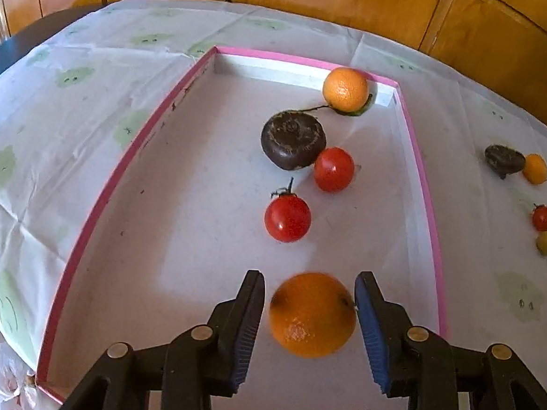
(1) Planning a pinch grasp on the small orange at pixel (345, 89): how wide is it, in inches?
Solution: 1.6 in
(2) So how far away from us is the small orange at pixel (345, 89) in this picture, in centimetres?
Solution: 22.6 cm
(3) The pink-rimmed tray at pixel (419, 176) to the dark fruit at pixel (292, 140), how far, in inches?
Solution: 3.4 in
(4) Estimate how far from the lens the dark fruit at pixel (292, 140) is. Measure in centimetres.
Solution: 18.3 cm
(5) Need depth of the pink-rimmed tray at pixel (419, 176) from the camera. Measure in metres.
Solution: 0.183 m
